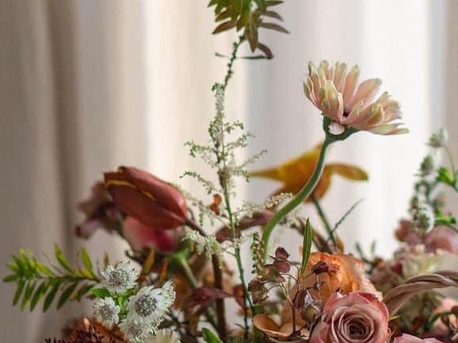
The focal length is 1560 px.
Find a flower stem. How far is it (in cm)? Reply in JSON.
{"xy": [304, 188], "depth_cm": 108.2}
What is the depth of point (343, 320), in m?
1.034
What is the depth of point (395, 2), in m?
1.635
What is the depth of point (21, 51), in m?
1.553
